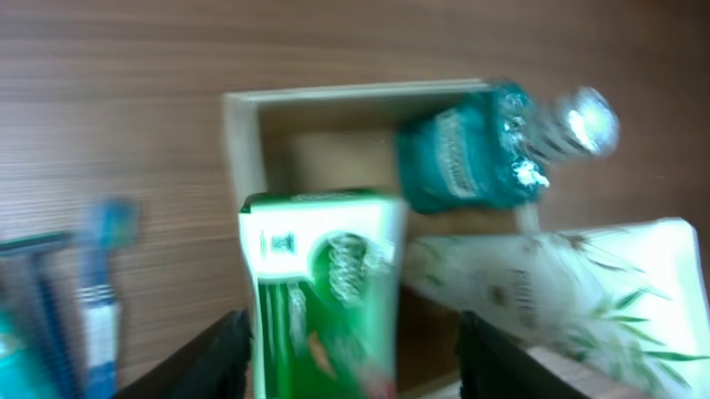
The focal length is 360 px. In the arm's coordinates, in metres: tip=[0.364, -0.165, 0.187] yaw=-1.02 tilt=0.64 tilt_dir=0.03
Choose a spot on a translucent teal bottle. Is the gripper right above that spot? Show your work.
Translucent teal bottle: pixel (477, 151)
Going straight down, the gripper lands at: (264, 263)
Error right in the image ≈ 0.115 m
Error up in the image ≈ 0.076 m
Image right, in the arm's axes = (cos(yaw), sin(yaw)) = (cos(-1.02), sin(-1.02)) = (0.523, -0.852)
Image up, in the arm's axes = (-sin(yaw), cos(yaw)) = (0.852, 0.523)
Move = error right · image right + error up · image up = 0.115 · (0.523, -0.852) + 0.076 · (0.852, 0.523) = (0.125, -0.058) m
Goal = tip + move = (0.364, -0.165) + (0.125, -0.058) = (0.489, -0.223) m
Length of the move = √(0.125² + (-0.058)²) = 0.138 m
Lined up (within 0.02 m)? 0.138 ≥ 0.02, so no
